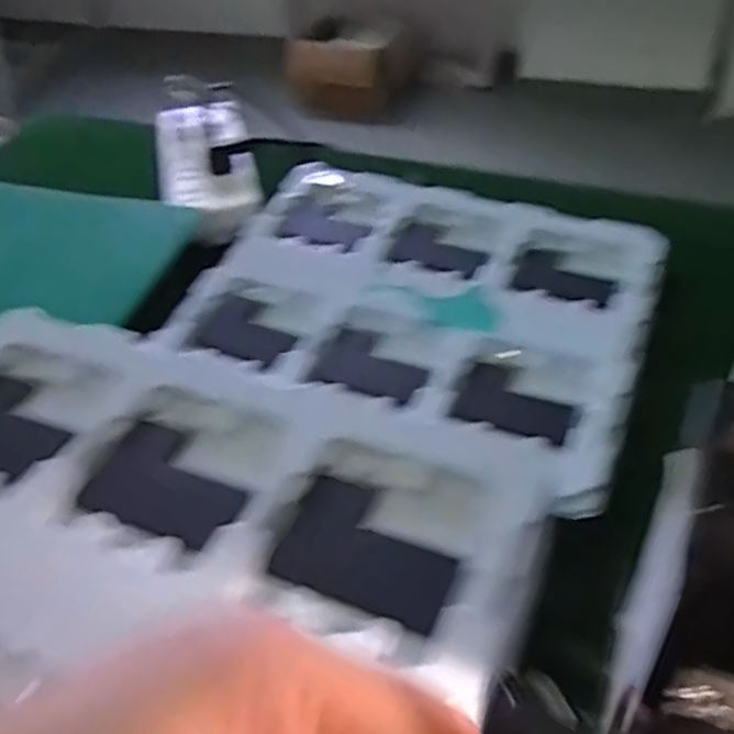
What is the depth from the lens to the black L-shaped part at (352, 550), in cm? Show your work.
Opposite edges: (294, 521), (452, 585)
True span across the line of sight ≈ 7.2 cm
Span in pixels = √((452 − 294)² + (585 − 521)²) = 170 px
Focal length ≈ 730 px
Distance = focal length × true span ÷ span in pixels = 730 × 7.2 ÷ 170 = 30.9 cm
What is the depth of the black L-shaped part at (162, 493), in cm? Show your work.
Opposite edges: (123, 436), (230, 522)
True span across the line of sight ≈ 6.2 cm
Span in pixels = √((230 − 123)² + (522 − 436)²) = 137 px
Distance = focal length × true span ÷ span in pixels = 730 × 6.2 ÷ 137 = 33.0 cm
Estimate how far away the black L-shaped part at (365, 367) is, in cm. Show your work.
Opposite edges: (323, 350), (427, 379)
True span across the line of sight ≈ 7.3 cm
Span in pixels = √((427 − 323)² + (379 − 350)²) = 108 px
Distance = focal length × true span ÷ span in pixels = 730 × 7.3 ÷ 108 = 49.3 cm
